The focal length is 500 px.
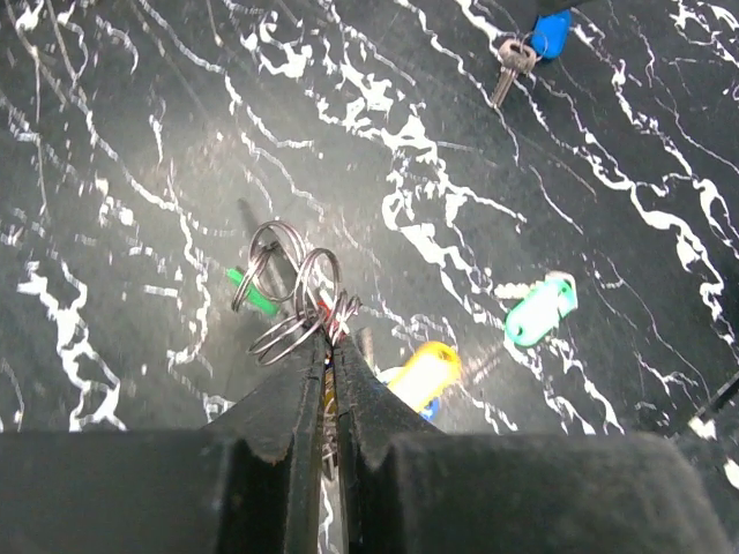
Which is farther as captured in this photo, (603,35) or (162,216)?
(603,35)

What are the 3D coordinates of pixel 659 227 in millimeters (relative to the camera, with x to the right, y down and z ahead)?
(189, -32, 338)

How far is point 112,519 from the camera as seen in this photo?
0.029 meters

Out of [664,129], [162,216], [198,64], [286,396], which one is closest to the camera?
[286,396]

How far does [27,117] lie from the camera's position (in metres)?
0.258

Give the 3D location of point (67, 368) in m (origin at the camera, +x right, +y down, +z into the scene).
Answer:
(-0.150, 0.046, 0.237)

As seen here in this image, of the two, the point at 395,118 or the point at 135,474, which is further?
the point at 395,118

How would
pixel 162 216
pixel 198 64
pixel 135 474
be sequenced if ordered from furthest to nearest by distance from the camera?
pixel 198 64 → pixel 162 216 → pixel 135 474

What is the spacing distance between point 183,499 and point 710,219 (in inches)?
15.85

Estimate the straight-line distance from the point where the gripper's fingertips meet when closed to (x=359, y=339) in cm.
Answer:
12.7

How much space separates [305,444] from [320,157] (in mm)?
243

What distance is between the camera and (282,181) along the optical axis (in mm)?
284

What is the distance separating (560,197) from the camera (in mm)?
325

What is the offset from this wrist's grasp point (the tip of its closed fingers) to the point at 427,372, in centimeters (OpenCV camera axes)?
(4.4, 3.2, 12.4)

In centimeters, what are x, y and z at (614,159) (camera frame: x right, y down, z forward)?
(16.2, -7.8, 34.1)

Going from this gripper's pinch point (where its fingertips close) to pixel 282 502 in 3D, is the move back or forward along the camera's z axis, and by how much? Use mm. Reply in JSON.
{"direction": "back", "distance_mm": 100}

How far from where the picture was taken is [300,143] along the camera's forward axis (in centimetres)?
29.2

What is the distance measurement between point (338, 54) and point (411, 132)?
6.7cm

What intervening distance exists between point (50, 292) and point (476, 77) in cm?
28.4

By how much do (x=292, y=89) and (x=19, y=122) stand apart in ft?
0.500

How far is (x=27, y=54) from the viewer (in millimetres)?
265

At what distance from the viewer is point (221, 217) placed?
10.69 inches

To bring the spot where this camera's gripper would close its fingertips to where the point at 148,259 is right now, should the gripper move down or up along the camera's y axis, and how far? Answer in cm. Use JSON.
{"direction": "up", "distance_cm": 2.9}

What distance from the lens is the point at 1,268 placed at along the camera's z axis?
23.9 centimetres

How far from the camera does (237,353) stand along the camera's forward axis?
0.258 metres

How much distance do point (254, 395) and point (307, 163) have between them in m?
0.217

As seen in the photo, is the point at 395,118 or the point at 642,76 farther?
the point at 642,76
